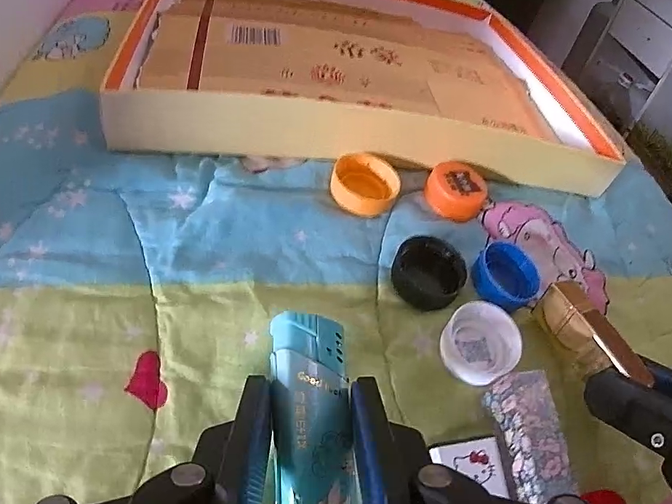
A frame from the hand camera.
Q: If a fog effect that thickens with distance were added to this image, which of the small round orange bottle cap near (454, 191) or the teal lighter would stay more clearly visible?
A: The teal lighter.
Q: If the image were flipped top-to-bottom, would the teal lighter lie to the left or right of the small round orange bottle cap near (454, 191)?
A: Left.
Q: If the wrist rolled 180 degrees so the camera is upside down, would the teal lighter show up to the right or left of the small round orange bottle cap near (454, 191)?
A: Right.
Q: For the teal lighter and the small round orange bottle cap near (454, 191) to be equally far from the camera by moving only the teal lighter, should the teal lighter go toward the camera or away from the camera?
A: Away from the camera.
